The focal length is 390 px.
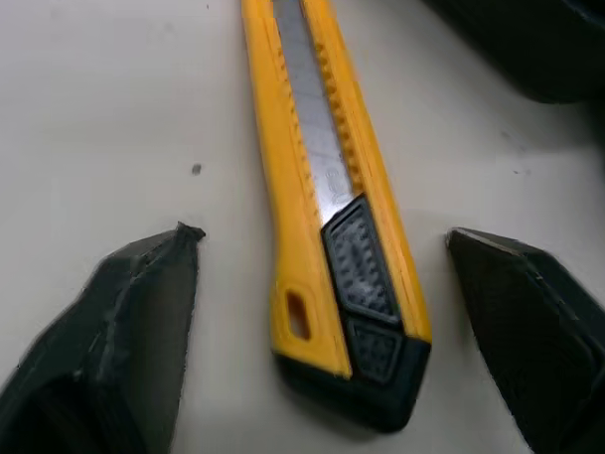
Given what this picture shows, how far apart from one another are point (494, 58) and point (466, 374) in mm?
106

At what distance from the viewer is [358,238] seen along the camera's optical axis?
0.09 metres

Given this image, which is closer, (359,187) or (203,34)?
(359,187)

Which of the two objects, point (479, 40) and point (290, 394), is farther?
point (479, 40)

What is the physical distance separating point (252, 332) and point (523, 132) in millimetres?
97

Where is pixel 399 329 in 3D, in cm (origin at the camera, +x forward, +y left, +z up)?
(7.9, -2.0, -2.1)

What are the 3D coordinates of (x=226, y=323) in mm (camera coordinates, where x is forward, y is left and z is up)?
(92, 18, -23)

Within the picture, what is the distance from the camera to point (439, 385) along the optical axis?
0.267 feet

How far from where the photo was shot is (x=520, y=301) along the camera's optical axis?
7.0cm

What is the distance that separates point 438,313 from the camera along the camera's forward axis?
0.294 feet

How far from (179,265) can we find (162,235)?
0.46 inches

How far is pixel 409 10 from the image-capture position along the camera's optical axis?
13.5 centimetres

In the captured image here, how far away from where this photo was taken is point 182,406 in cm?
8.6

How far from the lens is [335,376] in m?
0.08

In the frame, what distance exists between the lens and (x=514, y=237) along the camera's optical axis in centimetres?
9.8

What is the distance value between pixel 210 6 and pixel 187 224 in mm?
85

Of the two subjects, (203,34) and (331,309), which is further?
(203,34)

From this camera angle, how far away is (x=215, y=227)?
0.10 metres

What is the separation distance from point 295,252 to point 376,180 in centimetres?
2.7

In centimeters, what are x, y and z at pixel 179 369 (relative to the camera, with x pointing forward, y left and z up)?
(7.8, 2.5, -2.8)

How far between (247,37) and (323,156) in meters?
0.05
